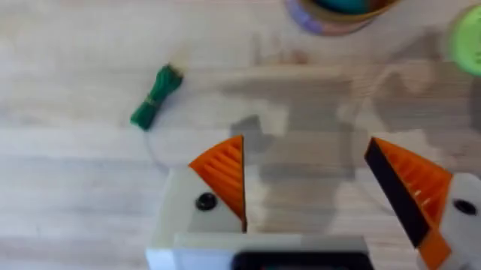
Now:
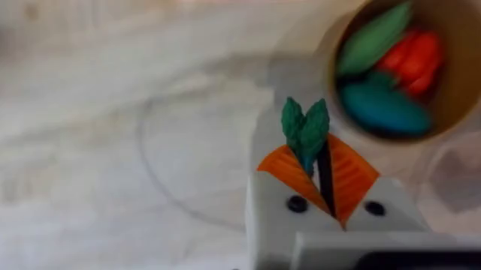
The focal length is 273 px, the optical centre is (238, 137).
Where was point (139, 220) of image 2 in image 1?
[94, 80]
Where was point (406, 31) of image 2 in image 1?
out of view
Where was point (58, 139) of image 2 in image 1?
out of view
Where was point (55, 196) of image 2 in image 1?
[18, 40]
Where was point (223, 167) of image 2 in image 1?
[185, 44]
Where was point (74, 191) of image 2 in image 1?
[37, 39]
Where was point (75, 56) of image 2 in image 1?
out of view
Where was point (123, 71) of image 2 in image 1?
out of view
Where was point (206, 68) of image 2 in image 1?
out of view
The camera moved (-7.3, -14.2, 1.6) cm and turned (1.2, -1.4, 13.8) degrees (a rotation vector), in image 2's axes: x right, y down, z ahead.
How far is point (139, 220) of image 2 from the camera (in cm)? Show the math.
In image 1: (94, 80)
Lens distortion: small
Corrected for the turn = (94, 80) rotated by (-1.2, 1.4, -13.8) degrees = (94, 121)
Disparity in y = 121 - 220 = -99 px
Pixels from centre = 121 - 137 = -16 px
Depth = (focal length * move down - pixels from centre * move ahead) / disparity = (273 * (-14.2) - (-16) * 1.6) / (-99) = (-3876.6 - (-25.6)) / (-99) = -3851 / (-99) = 38.9 cm
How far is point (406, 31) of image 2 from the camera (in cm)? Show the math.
In image 1: out of view, so can't triangulate
Depth by eye ≈ 28.1 cm
